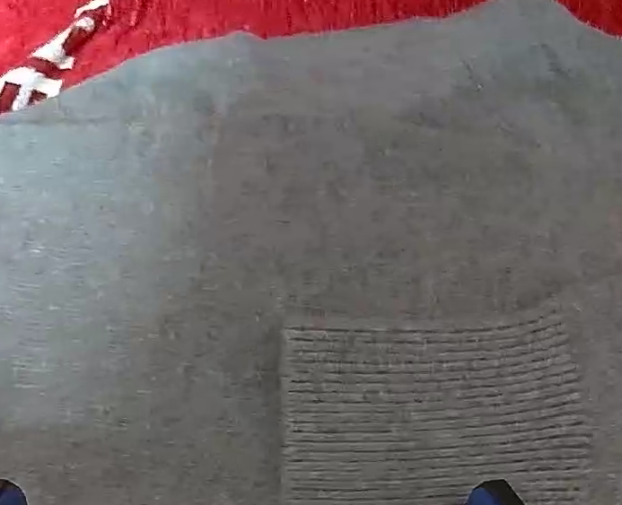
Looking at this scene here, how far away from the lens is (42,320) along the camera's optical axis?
0.135 meters

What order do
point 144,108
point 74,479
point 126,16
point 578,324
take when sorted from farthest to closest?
point 126,16 → point 144,108 → point 578,324 → point 74,479

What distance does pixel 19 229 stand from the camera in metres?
0.149

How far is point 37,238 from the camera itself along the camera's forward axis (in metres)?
0.147

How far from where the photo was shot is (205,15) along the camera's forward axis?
209 millimetres

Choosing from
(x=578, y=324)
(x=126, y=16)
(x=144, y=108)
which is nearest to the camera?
(x=578, y=324)

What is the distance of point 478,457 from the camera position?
12.3 centimetres

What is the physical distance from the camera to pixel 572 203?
160mm

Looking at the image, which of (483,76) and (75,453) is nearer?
(75,453)

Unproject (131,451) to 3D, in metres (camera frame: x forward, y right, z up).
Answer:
(0.121, -0.042, -0.047)

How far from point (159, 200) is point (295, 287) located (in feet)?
0.155

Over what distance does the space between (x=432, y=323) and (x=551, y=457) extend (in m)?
0.046

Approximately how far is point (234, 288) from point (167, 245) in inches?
0.91

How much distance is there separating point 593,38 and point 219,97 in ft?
0.497

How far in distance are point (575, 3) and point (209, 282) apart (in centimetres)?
19.0

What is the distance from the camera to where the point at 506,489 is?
0.103 metres

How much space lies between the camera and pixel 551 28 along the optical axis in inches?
7.37

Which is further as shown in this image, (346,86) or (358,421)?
(346,86)

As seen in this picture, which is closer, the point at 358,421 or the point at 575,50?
the point at 358,421

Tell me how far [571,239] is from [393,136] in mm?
62

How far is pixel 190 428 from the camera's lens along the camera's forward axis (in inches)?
4.91

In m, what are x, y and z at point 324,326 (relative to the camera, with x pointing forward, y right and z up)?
(0.137, 0.003, -0.018)

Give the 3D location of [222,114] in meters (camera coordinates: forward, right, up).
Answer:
(0.170, -0.027, 0.044)
